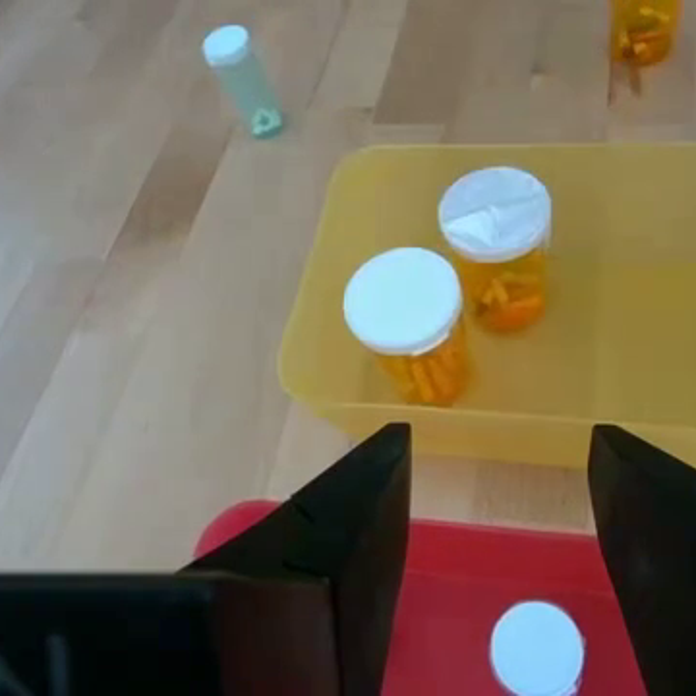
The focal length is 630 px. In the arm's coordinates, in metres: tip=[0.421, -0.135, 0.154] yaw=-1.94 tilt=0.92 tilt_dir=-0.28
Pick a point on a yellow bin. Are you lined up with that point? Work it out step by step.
Yellow bin: pixel (666, 350)
Going straight down, the gripper lands at: (517, 623)
Offset right in the picture: about 0.074 m
Offset up in the picture: about 0.112 m
Picture right, in the arm's axes = (cos(yaw), sin(yaw)) = (cos(-1.94), sin(-1.94)) = (-0.361, -0.933)
Picture up, in the arm's axes = (-sin(yaw), cos(yaw)) = (0.933, -0.361)
Move = offset right * picture right + offset up * picture up = 0.074 * (-0.361, -0.933) + 0.112 * (0.933, -0.361) = (0.078, -0.109) m
Goal = tip + move = (0.421, -0.135) + (0.078, -0.109) = (0.499, -0.244) m
Distance to move = sqrt(0.078^2 + (-0.109)^2) = 0.134 m
Lined up (within 0.02 m)? 0.134 >= 0.02, so no
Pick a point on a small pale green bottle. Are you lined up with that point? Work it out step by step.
Small pale green bottle: pixel (232, 60)
Going straight down, the gripper lands at: (517, 623)
Offset right in the picture: about -0.139 m
Offset up in the picture: about 0.283 m
Picture right, in the arm's axes = (cos(yaw), sin(yaw)) = (cos(-1.94), sin(-1.94)) = (-0.361, -0.933)
Picture up, in the arm's axes = (-sin(yaw), cos(yaw)) = (0.933, -0.361)
Move = offset right * picture right + offset up * picture up = -0.139 * (-0.361, -0.933) + 0.283 * (0.933, -0.361) = (0.314, 0.028) m
Goal = tip + move = (0.421, -0.135) + (0.314, 0.028) = (0.735, -0.107) m
Distance to move = sqrt(0.314^2 + 0.028^2) = 0.315 m
Lined up (within 0.02 m)? 0.315 >= 0.02, so no
